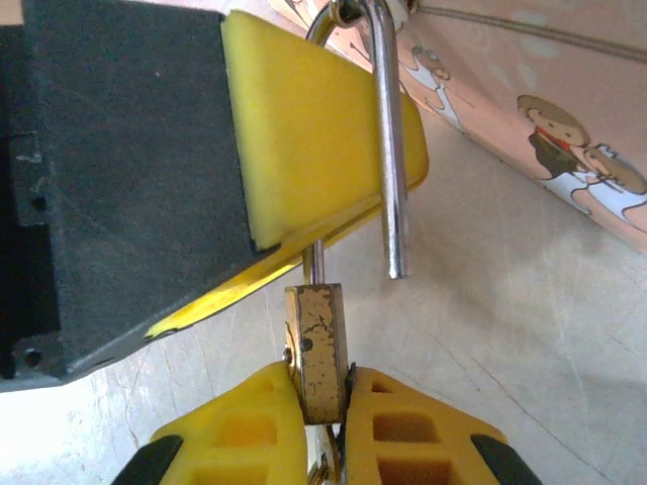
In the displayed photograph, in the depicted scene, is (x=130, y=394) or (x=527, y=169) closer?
(x=527, y=169)

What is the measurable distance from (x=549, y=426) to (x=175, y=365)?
0.12 metres

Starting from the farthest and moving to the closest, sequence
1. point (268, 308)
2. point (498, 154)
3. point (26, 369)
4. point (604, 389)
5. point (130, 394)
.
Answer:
point (130, 394), point (268, 308), point (498, 154), point (604, 389), point (26, 369)

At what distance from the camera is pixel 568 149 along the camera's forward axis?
6.8cm

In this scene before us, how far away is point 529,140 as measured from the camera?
0.256ft

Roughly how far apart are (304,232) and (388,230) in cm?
1.5

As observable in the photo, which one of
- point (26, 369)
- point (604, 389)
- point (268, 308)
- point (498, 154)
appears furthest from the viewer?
point (268, 308)

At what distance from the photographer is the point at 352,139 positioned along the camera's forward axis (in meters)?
0.06

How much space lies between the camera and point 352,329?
11.2 centimetres

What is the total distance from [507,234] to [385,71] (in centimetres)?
5.5

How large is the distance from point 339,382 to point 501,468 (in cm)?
3.0

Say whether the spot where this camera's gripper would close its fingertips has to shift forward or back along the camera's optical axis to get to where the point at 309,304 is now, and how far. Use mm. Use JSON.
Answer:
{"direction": "back", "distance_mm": 18}

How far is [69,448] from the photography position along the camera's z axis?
0.525 feet

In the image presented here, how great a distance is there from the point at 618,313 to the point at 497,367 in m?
0.03

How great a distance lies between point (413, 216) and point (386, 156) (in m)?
0.05

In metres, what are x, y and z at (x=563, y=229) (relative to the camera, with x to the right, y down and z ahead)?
(0.057, -0.003, 0.092)

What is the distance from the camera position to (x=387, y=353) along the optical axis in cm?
10.5

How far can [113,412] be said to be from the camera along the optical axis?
153 millimetres

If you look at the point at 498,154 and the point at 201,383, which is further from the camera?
the point at 201,383

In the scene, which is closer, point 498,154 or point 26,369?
point 26,369

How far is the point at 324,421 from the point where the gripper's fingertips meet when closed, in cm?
2.1

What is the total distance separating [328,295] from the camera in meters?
0.08

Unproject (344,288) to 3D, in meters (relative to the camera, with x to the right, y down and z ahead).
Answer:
(0.007, 0.013, 0.117)

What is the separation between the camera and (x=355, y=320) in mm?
113

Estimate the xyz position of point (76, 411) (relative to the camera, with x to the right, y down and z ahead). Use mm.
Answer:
(-101, 70, 165)

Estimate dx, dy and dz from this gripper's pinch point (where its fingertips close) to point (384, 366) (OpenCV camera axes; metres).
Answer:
(0.016, -0.003, 0.012)

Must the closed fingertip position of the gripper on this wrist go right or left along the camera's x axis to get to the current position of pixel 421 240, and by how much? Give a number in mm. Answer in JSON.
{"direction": "right", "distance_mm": 27}
